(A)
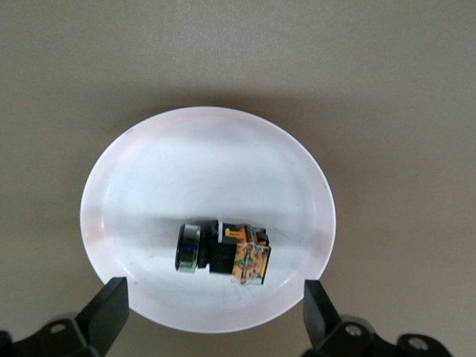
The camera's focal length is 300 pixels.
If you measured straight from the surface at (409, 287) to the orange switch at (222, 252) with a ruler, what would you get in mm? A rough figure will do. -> My estimate is 170 mm.
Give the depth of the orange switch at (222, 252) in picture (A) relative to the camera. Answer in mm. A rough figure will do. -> I'd estimate 211 mm.
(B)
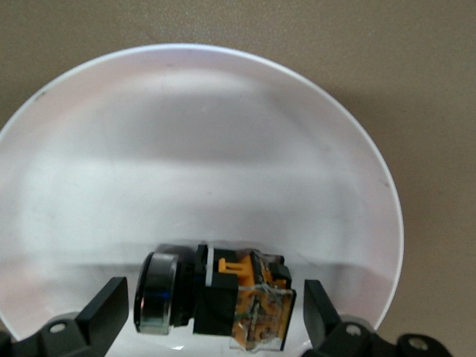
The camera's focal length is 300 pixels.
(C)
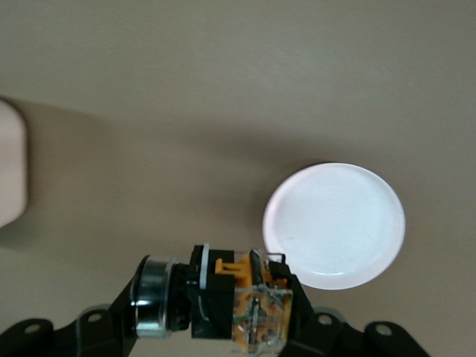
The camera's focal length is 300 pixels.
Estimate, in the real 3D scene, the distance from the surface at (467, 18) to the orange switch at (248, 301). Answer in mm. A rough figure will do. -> Just about 413 mm.
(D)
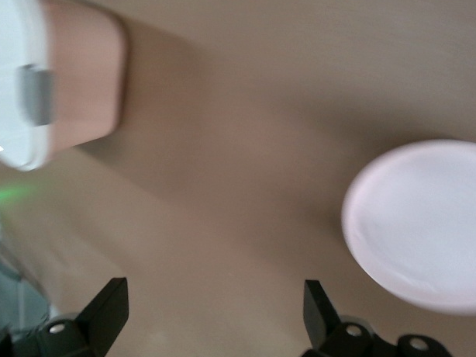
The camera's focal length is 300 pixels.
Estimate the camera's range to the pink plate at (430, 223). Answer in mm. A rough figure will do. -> Depth: 320 mm.
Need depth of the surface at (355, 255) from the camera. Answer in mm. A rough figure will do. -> 357 mm.
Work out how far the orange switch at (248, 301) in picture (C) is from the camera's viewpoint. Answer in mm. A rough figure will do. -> 119 mm.
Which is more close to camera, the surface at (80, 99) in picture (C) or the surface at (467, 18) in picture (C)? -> The surface at (467, 18) in picture (C) is nearer the lens.
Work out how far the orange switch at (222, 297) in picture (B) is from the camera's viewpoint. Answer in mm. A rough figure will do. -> About 124 mm from the camera.
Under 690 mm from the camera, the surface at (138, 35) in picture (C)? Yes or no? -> yes
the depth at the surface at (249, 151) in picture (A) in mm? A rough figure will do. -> About 213 mm from the camera.
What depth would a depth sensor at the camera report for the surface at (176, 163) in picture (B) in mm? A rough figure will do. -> Roughly 133 mm from the viewpoint.
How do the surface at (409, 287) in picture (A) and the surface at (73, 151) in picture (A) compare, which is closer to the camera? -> It looks like the surface at (73, 151) in picture (A) is nearer.
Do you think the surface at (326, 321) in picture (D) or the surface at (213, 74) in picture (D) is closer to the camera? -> The surface at (326, 321) in picture (D).
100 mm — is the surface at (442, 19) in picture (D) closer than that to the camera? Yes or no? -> no
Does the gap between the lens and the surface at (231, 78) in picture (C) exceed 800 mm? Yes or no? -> no
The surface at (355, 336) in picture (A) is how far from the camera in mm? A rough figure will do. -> 102 mm or so.
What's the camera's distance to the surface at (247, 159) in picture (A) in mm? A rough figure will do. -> About 216 mm.
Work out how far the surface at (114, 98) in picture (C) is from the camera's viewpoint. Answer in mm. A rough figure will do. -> Around 421 mm.
